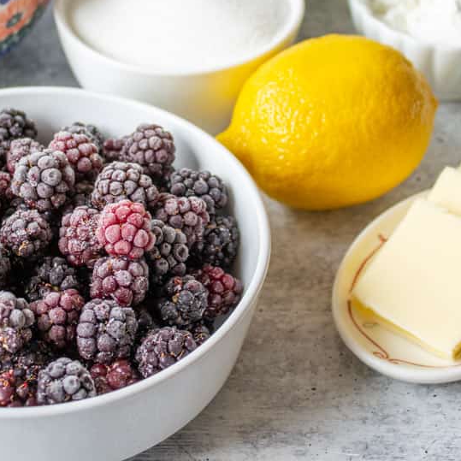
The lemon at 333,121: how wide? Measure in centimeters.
About 6.4 cm across.
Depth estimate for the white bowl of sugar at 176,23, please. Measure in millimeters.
It's about 653 mm away.
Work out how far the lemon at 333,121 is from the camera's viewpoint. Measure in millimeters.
Depth: 586 mm.
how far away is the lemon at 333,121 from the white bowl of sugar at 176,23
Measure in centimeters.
About 9.8 cm, straight-line.
